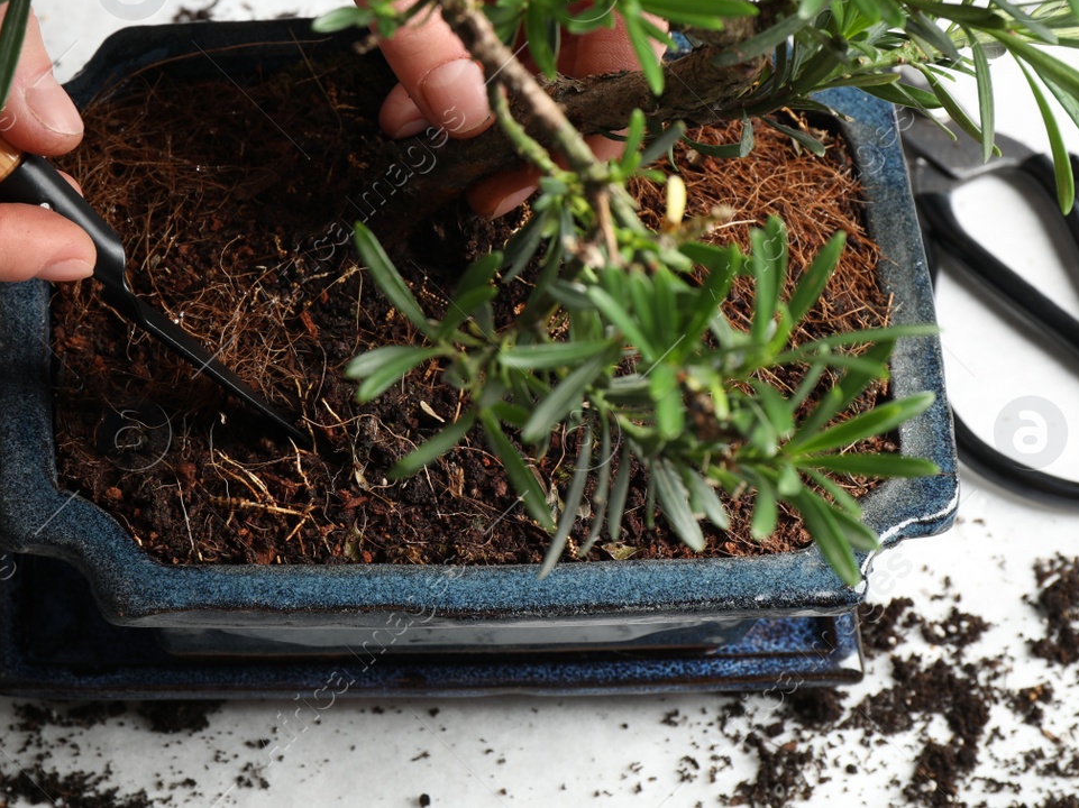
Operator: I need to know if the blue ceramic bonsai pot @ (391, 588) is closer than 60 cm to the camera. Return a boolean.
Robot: True
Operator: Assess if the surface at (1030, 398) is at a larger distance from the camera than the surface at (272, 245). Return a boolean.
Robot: True
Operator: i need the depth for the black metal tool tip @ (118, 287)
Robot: 43.3 cm
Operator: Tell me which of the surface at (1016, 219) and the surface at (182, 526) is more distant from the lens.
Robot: The surface at (1016, 219)
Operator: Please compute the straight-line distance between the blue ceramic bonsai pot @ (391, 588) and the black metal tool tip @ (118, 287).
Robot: 8.4 cm
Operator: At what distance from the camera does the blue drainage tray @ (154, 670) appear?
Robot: 48.4 cm
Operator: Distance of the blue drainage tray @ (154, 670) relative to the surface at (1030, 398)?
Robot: 24.4 cm
